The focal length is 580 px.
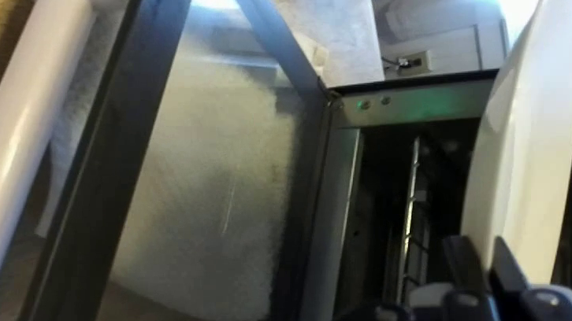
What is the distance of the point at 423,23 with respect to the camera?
210.4 centimetres

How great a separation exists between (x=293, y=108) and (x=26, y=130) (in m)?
0.17

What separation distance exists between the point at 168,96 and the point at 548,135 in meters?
0.17

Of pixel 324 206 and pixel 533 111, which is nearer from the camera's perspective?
pixel 533 111

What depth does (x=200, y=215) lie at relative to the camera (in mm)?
293

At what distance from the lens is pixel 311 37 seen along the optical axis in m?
0.44

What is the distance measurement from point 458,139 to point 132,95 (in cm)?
22.6

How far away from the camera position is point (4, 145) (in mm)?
214

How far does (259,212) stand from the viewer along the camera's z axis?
325 mm

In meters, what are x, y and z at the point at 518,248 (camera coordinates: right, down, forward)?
(0.075, 0.028, 0.178)

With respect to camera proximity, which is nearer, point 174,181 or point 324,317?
point 174,181

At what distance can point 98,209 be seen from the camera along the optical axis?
20.5 centimetres

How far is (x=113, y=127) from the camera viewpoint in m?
0.21

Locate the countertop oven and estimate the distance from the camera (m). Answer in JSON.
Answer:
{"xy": [426, 103], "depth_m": 0.372}

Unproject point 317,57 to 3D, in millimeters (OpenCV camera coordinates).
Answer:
(24, -76, 433)

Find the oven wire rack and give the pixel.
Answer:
(411, 204)

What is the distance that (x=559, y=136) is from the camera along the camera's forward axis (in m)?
0.20

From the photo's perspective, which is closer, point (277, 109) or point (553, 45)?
point (553, 45)

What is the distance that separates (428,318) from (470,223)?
4.5 centimetres
